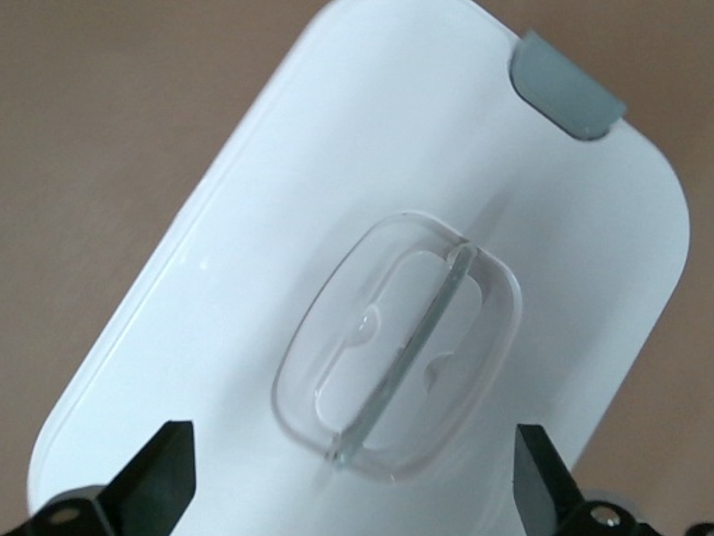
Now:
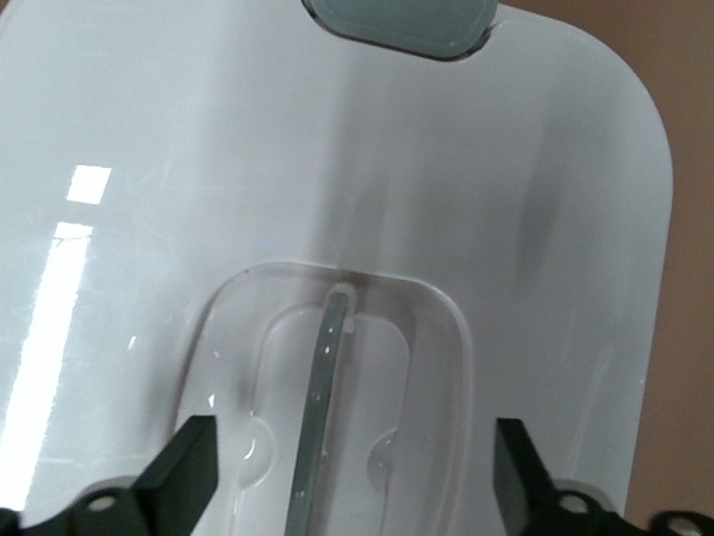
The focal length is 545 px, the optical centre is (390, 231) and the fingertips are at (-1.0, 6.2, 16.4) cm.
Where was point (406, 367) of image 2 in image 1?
[475, 317]
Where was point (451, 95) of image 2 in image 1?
[571, 161]
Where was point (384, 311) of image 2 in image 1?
[473, 274]
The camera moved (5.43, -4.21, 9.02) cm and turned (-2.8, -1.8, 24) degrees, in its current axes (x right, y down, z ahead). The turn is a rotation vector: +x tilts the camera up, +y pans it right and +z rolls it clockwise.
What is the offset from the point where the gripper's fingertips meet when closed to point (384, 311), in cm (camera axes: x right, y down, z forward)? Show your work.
Same point in image 1: (473, 274)
Lens distortion: small
Corrected for the turn = (473, 274) rotated by (2.8, 1.8, -24) degrees = (495, 207)
Shift in x = 495 - 384 = 111 px
Pixels from centre = 495 - 390 = 105 px
Depth = (focal length · move right - pixels from centre · move ahead) / shift = (545 · 5.43 - 105 · 9.02) / 111 = (2959.35 - 947.1) / 111 = 2012.25 / 111 = 18.1 cm
Right of the camera = (x - centre x) · depth / focal length = (384 - 390) · 18.1 / 545 = -0.2 cm
Down from the camera = (y - centre y) · depth / focal length = (311 - 231) · 18.1 / 545 = 2.7 cm
Offset = (right, down, depth) - fingertips = (-0.2, 2.7, 18.1) - (-1.0, 6.2, 16.4) = (0.8, -3.5, 1.7) cm
Between the fingers? no
